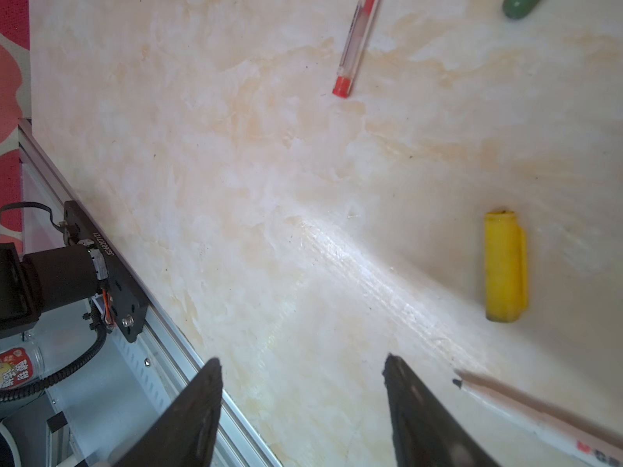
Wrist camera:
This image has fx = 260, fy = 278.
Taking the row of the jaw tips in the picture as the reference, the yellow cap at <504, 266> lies above it.
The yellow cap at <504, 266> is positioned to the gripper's right.
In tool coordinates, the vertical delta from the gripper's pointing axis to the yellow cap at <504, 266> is 0.03 meters up.
